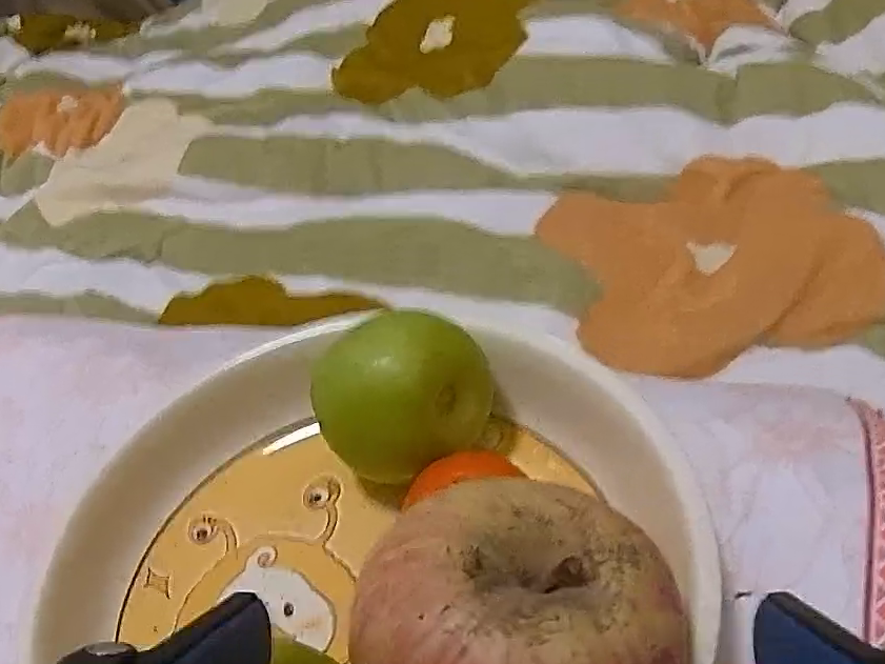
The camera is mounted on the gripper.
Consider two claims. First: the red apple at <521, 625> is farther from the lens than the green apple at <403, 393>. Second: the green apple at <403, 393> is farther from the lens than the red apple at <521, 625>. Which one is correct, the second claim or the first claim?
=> the second claim
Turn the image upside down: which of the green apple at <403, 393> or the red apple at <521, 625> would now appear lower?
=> the green apple
